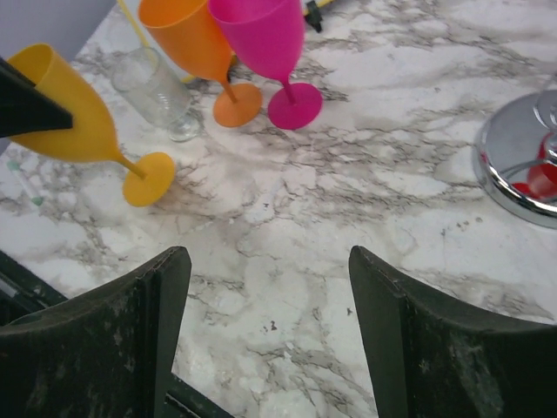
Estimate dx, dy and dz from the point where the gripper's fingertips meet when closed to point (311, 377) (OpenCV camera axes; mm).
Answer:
(34, 138, 174)

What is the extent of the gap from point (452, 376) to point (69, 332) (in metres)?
0.073

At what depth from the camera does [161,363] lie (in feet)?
0.377

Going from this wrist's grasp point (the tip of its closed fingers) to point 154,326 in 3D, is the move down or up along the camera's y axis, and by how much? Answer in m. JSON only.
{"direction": "down", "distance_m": 0.017}

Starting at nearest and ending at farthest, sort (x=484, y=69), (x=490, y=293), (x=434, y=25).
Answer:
(x=490, y=293), (x=484, y=69), (x=434, y=25)

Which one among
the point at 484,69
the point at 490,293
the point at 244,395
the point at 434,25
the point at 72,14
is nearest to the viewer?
the point at 490,293

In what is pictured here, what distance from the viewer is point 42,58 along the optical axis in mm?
299

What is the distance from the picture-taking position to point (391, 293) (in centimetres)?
9.2

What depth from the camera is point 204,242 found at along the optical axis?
0.412 m

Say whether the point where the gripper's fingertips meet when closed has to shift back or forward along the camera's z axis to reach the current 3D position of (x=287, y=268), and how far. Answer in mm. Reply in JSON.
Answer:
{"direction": "forward", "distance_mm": 222}

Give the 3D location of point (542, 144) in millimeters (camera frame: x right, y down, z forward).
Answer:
(251, -65, 323)

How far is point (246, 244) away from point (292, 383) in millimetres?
154

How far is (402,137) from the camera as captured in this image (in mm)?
392

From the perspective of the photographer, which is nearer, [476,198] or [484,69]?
[476,198]

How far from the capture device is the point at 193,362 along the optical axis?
360 mm

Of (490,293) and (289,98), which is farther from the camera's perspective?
(289,98)

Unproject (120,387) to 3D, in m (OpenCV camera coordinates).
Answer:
(-0.041, 0.045, 0.087)

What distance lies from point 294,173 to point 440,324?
0.353m

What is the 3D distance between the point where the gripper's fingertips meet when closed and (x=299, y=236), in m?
0.233

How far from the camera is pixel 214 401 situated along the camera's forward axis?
0.340 meters

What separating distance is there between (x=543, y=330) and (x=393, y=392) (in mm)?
63

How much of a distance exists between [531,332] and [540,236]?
34.5cm

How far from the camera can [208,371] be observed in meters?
0.352

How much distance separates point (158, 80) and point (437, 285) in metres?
0.369

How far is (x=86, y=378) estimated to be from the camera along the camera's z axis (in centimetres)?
7.2

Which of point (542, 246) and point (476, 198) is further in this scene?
point (476, 198)

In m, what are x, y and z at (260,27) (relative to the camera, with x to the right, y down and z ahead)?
(-0.018, -0.161, 0.296)
